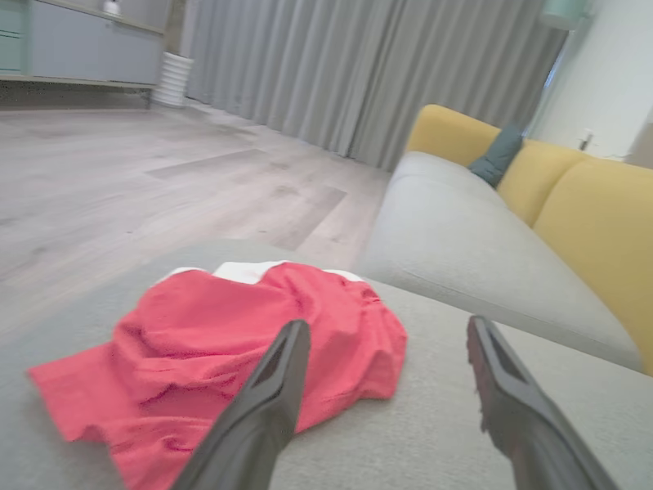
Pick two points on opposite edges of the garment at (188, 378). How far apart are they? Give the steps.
True span: about 27.9 cm
Edge pixels: (64, 438), (373, 290)
Span in pixels = sqrt((373 - 64)^2 + (438 - 290)^2) = 343 px
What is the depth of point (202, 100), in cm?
367.3
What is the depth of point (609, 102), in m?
2.15
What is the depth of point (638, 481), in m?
0.32
